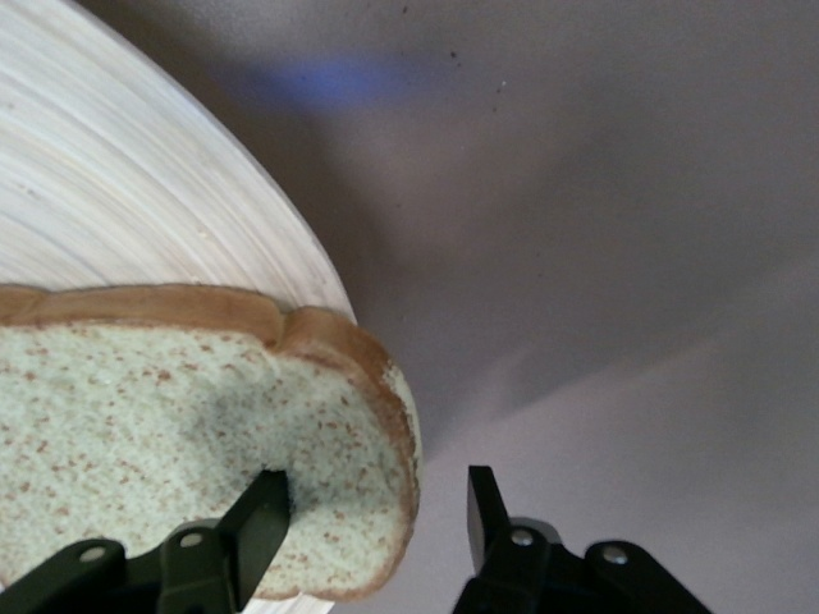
Q: If the bread seen at (149, 399) were removed, would the number of items to the left of the gripper, from the camera's view, go down?
A: yes
Q: Going to the bread seen at (149, 399) and then back again, does the gripper move rightward first, in the camera's view?
A: no
Q: Imagine wiping the image blank with a sideways stroke beginning at the right border. Does the pale wooden plate seen at (129, 188) vanish ahead of the centre point?
A: no
Q: If someone blew on the pale wooden plate seen at (129, 188) from the side facing the middle of the photo, which way would it drift in the image, right or left?
A: left
